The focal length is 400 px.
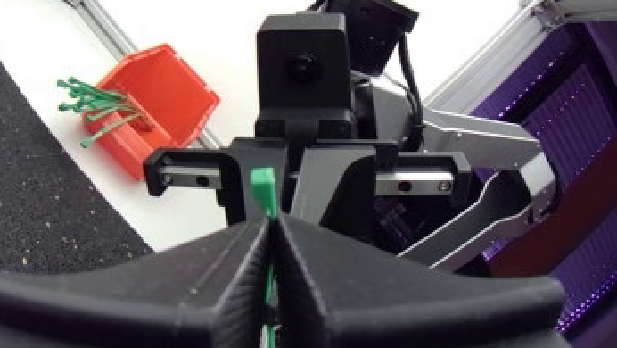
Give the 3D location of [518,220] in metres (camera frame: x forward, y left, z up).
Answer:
(0.450, -0.257, -0.064)

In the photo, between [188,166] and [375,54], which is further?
[375,54]

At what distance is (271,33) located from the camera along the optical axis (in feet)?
0.593

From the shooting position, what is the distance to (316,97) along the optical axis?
0.650ft

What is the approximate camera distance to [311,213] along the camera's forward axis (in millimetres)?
148

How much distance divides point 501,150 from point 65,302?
46.0cm

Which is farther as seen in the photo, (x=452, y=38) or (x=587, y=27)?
(x=587, y=27)

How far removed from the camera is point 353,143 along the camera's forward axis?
7.49 inches

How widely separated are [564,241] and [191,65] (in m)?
2.228

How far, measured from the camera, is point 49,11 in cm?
59.8

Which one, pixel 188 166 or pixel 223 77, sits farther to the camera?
pixel 223 77

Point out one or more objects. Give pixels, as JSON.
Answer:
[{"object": "tie", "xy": [257, 190]}]

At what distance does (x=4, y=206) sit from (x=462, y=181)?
37.2cm

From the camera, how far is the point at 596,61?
2322 mm

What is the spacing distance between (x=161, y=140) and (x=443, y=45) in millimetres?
572

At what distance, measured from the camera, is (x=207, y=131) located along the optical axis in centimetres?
81.2

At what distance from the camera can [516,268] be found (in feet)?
6.894

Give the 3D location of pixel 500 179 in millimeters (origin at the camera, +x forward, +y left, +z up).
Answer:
(484, -248, -14)
